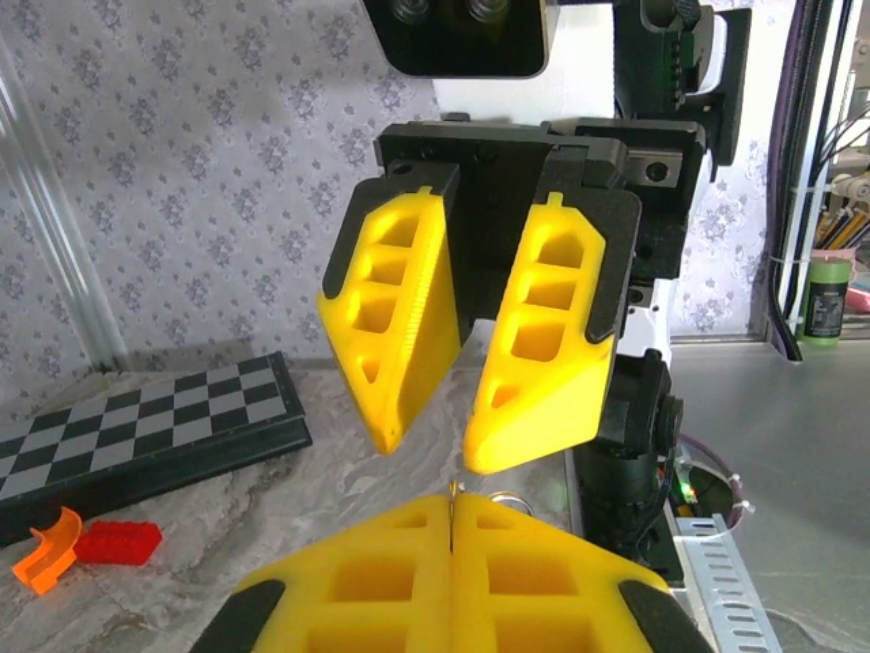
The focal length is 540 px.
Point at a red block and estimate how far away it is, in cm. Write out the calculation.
Position in the image: (113, 543)
Edges: (78, 541), (157, 544)
Size in pixels = √((157 - 78)² + (544 - 541)²) = 79 px
Real size ≈ 6.9 cm
Distance = focal length · real size / size in pixels = 540 · 6.9 / 79 = 47.2 cm
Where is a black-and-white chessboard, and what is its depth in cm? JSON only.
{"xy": [98, 456], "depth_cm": 55.4}
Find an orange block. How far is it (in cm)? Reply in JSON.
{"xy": [41, 570], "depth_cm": 45.3}
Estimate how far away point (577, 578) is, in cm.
6.5
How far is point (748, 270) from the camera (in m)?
0.699
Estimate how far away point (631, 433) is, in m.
0.397
